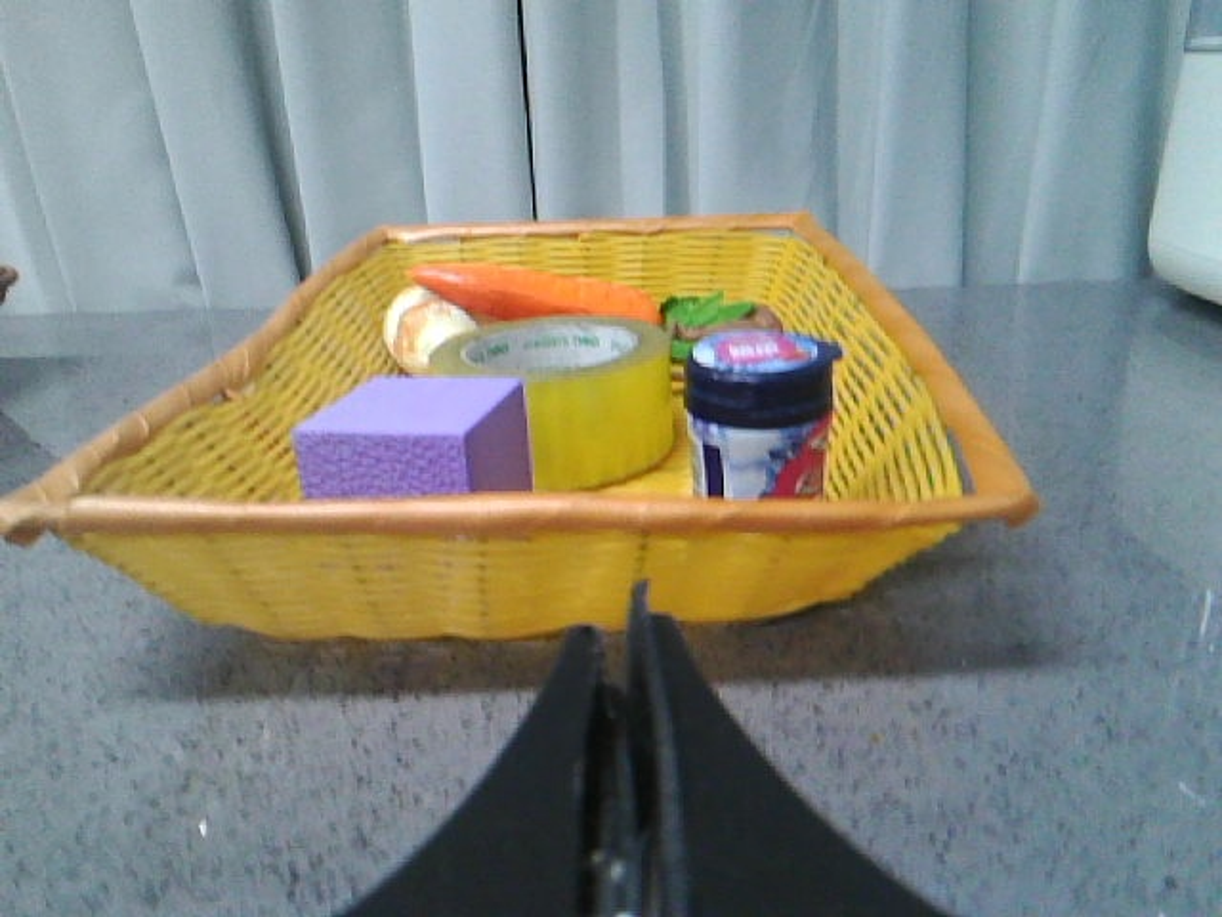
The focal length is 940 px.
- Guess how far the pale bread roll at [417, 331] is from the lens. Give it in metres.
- I'd say 0.500 metres.
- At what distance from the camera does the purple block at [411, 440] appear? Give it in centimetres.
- About 29.3 centimetres.
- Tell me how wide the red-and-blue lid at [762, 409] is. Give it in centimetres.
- 4.4 centimetres or so.
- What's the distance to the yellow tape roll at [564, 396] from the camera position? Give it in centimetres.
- 38.1 centimetres.
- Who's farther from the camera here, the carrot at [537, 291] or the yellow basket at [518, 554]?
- The carrot sits farther back.
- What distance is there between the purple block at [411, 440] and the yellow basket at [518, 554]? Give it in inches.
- My estimate is 2.2 inches.
